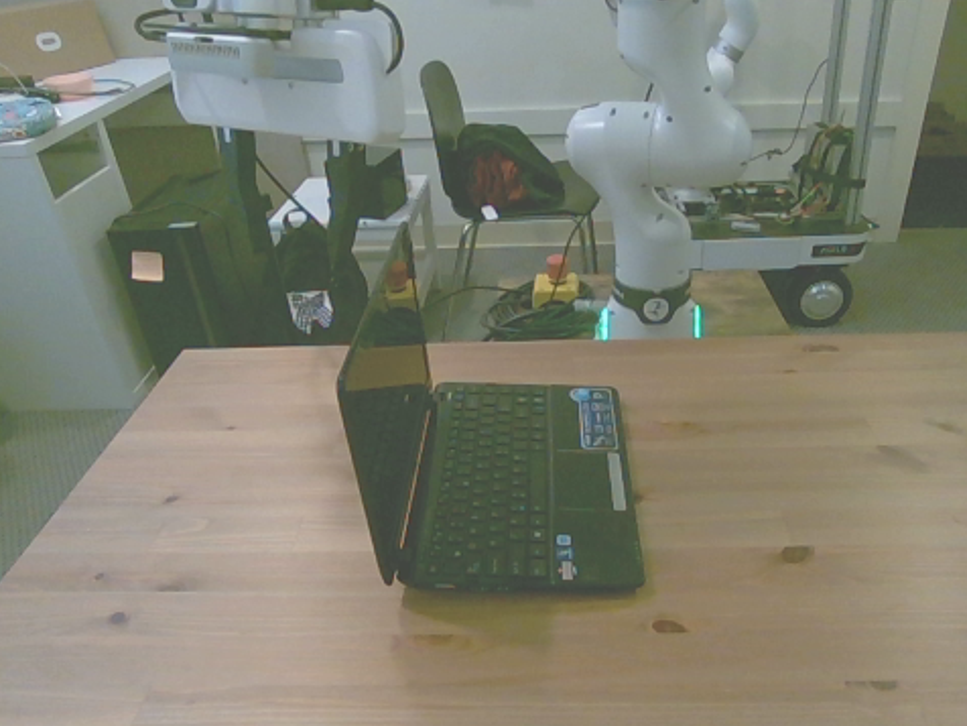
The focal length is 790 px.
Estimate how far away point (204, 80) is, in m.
0.598
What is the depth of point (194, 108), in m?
0.613
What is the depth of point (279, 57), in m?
0.563
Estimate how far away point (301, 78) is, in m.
0.558
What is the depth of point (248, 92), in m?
0.583
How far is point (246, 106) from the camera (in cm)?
58.8
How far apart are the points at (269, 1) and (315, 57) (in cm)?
4.4
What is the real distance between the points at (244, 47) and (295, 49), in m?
0.048
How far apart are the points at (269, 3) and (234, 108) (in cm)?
9.5
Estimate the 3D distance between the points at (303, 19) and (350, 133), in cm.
8.0
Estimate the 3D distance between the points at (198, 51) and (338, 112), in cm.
13.7
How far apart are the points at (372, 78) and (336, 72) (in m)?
0.033
